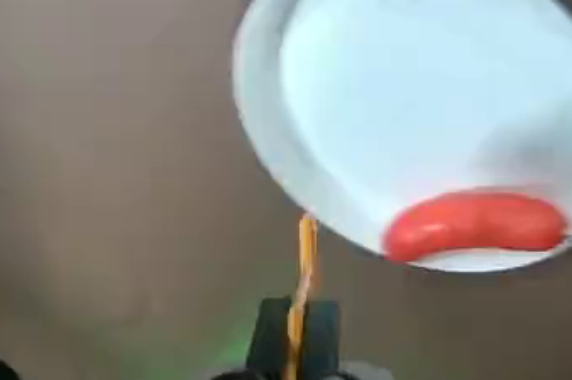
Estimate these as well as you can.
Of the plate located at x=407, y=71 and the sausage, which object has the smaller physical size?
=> sausage
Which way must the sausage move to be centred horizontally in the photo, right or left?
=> left
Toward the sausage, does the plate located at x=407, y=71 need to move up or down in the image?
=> down
